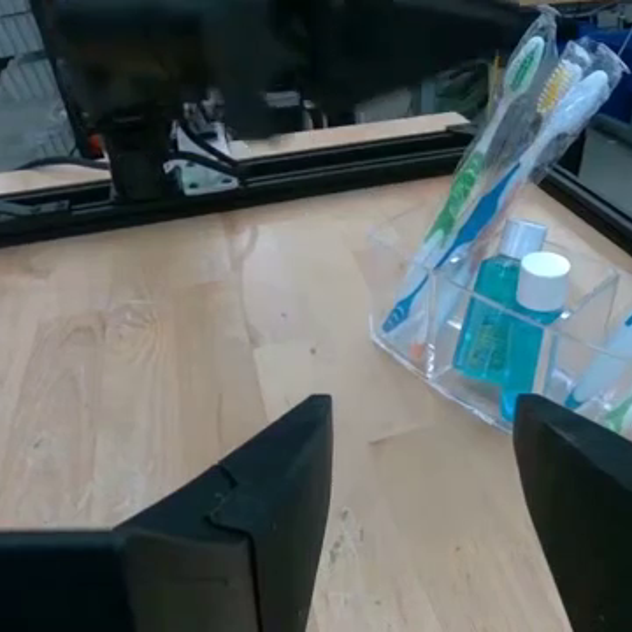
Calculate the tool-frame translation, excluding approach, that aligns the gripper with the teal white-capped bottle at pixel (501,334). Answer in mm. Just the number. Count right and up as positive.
(+57, -54)
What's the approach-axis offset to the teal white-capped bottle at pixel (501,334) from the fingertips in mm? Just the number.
172
